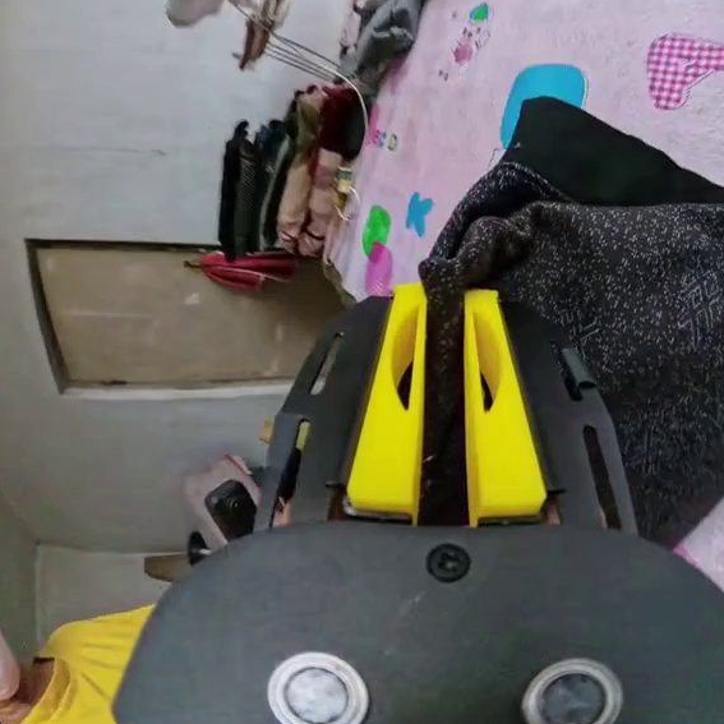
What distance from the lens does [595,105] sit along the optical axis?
0.715 ft

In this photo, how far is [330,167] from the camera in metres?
0.91

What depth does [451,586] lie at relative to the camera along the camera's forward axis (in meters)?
0.05

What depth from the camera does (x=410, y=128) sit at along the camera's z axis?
55.5 cm

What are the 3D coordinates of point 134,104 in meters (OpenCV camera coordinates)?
(-0.946, -0.904, 1.019)

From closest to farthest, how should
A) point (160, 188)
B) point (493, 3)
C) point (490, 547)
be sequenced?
point (490, 547), point (493, 3), point (160, 188)

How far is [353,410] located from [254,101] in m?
1.51

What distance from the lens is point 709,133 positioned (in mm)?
133

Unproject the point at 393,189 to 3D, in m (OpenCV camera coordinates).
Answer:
(0.053, -0.322, 0.620)

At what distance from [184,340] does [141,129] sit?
39.23 inches

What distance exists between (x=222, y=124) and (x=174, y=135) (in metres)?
0.20

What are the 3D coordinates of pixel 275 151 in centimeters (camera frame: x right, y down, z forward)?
(-27.3, -58.0, 90.3)

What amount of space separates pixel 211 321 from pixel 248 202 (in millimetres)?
909

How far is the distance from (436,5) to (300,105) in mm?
499

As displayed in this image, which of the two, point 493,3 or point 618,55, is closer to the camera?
point 618,55

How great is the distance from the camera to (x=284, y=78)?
3.604 ft

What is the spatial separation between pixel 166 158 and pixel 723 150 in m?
1.63

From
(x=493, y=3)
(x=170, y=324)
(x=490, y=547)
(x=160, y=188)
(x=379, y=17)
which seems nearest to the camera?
(x=490, y=547)

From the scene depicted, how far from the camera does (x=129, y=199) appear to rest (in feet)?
4.10

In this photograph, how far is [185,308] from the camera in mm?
1650

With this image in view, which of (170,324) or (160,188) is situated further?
(170,324)

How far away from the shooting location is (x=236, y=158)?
889 mm

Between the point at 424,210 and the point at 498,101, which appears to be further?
the point at 424,210
